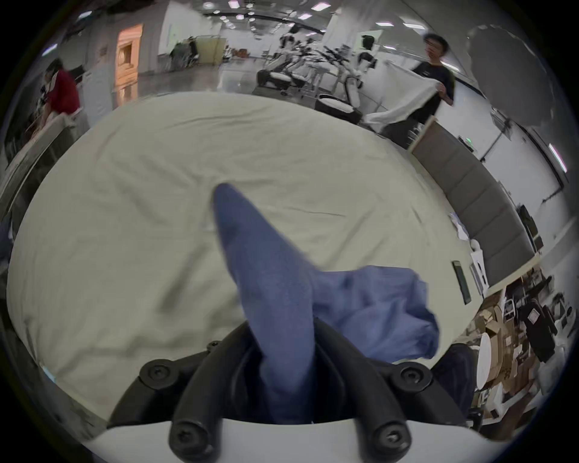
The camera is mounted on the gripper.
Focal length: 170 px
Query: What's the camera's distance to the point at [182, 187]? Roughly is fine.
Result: Around 11in
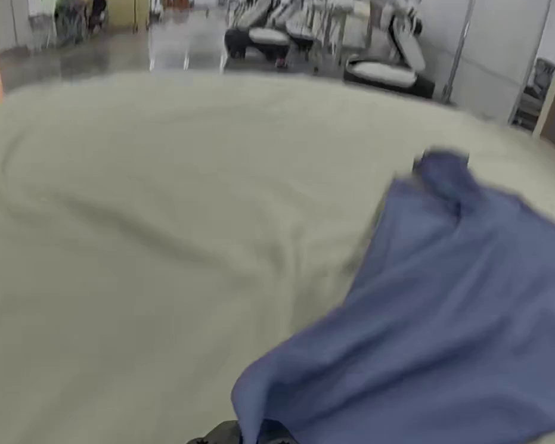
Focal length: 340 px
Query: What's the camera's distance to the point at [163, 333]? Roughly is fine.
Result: Around 9in
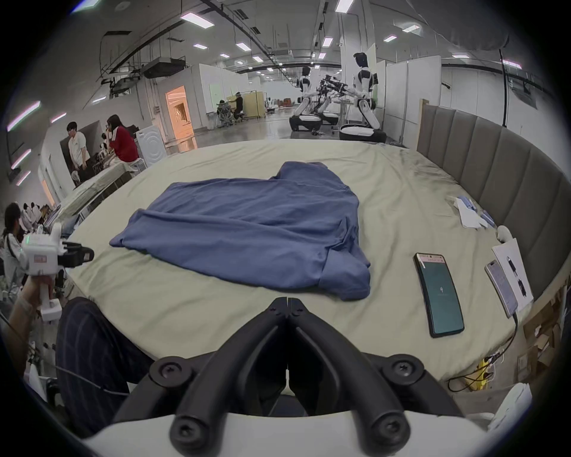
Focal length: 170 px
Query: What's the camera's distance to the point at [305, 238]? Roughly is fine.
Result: Around 12in
